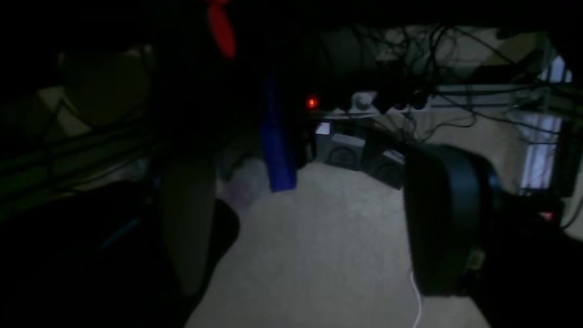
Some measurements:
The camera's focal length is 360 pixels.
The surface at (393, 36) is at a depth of 79.6 cm.
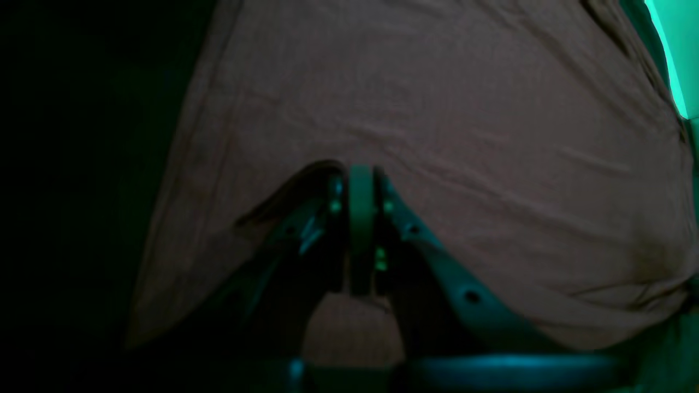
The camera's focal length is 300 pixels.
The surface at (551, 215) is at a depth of 30.1 cm.
